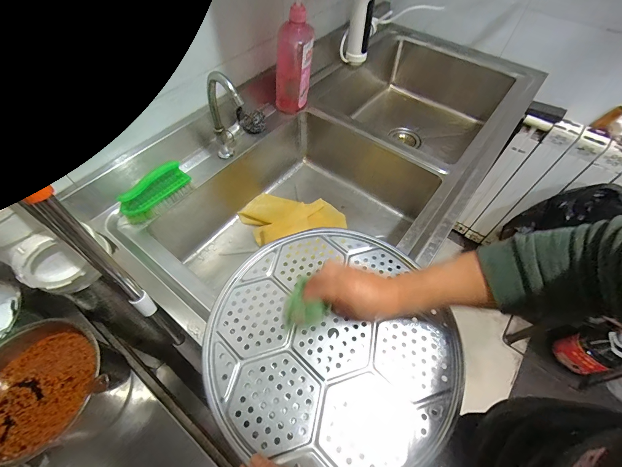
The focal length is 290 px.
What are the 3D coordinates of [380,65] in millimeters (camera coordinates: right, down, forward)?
(262, -633, 1095)

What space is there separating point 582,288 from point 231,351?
44.0cm

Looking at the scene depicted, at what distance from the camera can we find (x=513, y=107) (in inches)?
38.30

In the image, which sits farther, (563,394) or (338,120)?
(563,394)

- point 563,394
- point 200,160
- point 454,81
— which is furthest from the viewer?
point 563,394

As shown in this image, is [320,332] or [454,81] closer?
[320,332]

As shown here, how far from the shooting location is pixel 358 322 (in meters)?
0.461

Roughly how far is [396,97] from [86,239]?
110.7 centimetres

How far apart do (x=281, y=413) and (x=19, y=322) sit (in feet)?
1.513

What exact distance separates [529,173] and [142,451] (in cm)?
136.4

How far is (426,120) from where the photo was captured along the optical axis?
3.569 ft

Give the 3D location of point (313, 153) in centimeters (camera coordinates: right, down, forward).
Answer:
(0.6, -23.8, 86.7)

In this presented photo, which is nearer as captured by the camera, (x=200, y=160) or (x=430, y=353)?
(x=200, y=160)

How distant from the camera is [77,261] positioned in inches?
17.00

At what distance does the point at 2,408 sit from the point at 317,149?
2.619ft

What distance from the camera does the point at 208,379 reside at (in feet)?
1.347

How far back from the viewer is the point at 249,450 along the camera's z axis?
366mm

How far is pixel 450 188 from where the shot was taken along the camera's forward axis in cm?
61.6

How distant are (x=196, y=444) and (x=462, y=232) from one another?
1.418 m

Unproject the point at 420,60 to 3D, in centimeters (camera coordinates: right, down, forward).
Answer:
(40.8, -64.6, 108.2)

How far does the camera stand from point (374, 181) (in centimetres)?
80.2

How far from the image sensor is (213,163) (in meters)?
0.672

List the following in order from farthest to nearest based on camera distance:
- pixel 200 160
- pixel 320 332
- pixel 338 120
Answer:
pixel 338 120 → pixel 200 160 → pixel 320 332
